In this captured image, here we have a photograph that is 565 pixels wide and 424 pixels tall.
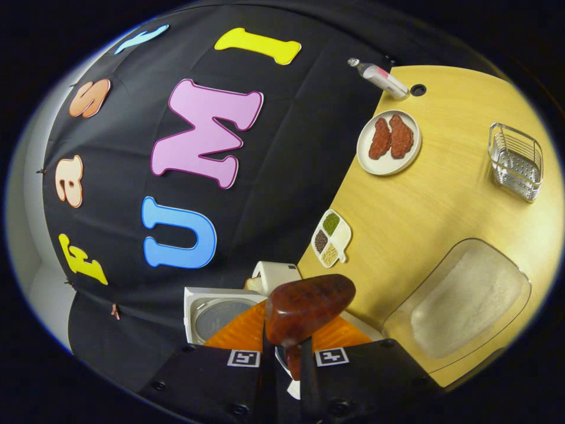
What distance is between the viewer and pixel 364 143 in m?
0.476

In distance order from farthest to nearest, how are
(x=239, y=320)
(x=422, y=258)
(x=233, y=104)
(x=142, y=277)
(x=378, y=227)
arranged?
(x=142, y=277)
(x=233, y=104)
(x=378, y=227)
(x=422, y=258)
(x=239, y=320)

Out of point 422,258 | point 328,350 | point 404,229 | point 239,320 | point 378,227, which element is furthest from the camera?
point 378,227

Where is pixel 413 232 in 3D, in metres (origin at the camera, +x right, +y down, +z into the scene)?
(0.266, 0.045, 0.315)

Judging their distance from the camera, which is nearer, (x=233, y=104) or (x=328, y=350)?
(x=328, y=350)

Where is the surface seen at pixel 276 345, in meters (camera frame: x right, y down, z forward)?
(-0.004, 0.081, 0.077)

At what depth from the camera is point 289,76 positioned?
465 millimetres

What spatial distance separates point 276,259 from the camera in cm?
76.9

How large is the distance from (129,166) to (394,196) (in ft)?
2.637

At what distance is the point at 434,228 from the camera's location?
26.9 cm

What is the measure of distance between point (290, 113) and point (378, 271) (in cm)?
57.0

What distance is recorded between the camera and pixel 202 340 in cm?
35.9

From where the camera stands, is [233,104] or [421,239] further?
[233,104]

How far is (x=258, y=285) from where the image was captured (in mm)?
571

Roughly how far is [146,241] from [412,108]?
977 millimetres

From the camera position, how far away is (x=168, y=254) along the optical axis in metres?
0.611

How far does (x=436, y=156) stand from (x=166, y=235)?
841mm

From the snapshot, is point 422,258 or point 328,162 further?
point 328,162

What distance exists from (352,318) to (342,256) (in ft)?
0.653

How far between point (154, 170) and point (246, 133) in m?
0.334

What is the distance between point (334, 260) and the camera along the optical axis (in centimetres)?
51.8

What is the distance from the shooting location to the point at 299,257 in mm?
793

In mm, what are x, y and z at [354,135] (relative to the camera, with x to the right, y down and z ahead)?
(259, -317, 597)
